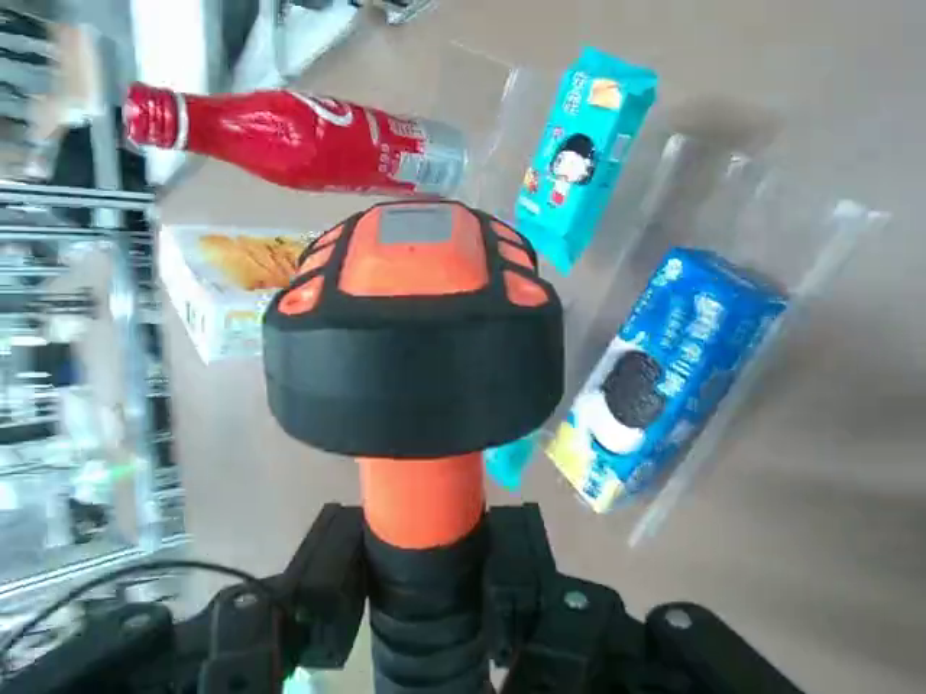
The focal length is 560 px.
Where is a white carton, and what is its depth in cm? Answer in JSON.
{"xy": [238, 282], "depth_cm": 30.8}
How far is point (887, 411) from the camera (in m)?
0.329
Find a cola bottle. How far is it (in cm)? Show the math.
Position in the image: (290, 135)
Opposite edges: (123, 108), (460, 171)
Apparent size = sqrt((460 - 123)**2 + (171 - 108)**2) = 343 px
True size ~ 18.3 cm
Distance = focal length * true size / apparent size = 560 * 18.3 / 343 = 29.9 cm
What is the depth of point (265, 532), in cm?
110.5
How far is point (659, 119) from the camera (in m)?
0.417
